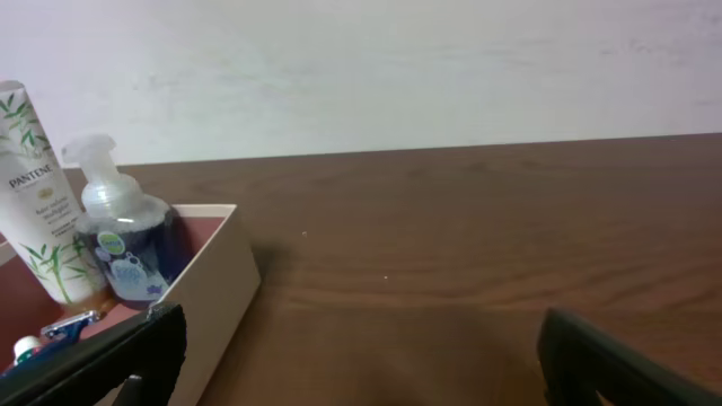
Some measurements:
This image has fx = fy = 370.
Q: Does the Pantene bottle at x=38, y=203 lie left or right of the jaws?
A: Left.
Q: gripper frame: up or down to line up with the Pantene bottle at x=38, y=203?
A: Down.
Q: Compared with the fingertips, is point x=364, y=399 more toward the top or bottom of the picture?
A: Bottom.
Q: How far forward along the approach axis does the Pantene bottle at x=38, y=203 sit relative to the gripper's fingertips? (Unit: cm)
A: Approx. 18.5 cm.
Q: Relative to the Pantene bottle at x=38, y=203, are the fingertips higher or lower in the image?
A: Lower.
